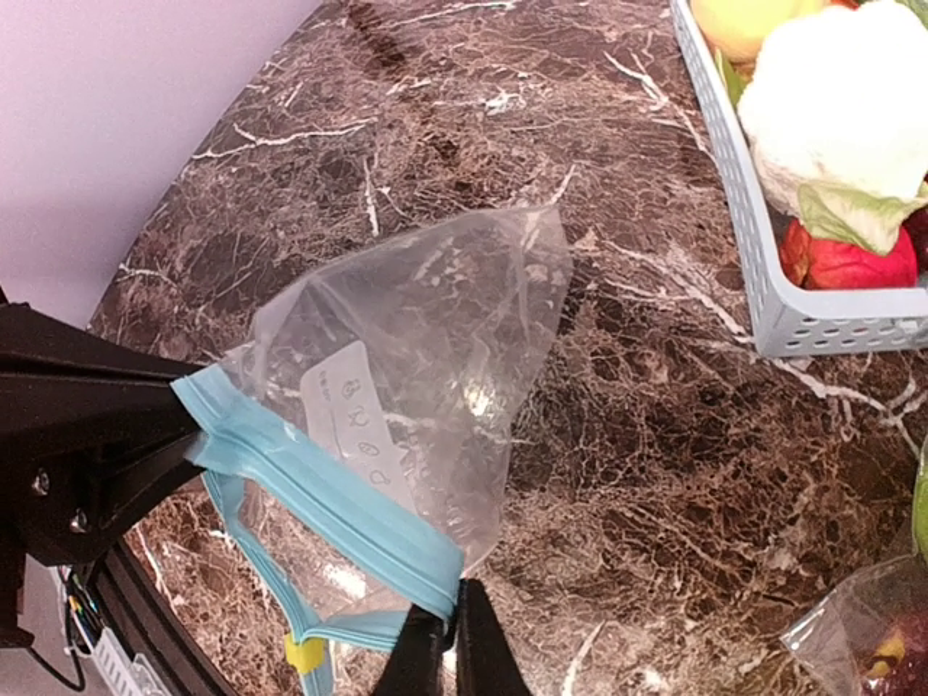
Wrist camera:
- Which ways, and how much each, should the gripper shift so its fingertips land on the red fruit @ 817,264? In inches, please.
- 6.0 in right, 1.9 in up, 4.1 in forward
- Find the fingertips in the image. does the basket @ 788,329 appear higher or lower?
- higher
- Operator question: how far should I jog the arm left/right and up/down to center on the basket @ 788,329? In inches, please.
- 5.6 in right, 0.7 in up
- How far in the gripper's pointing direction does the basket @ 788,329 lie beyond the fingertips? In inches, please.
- ~4.0 in
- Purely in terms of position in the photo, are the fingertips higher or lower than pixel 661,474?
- lower
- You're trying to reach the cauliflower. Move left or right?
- right
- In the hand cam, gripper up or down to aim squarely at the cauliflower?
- up
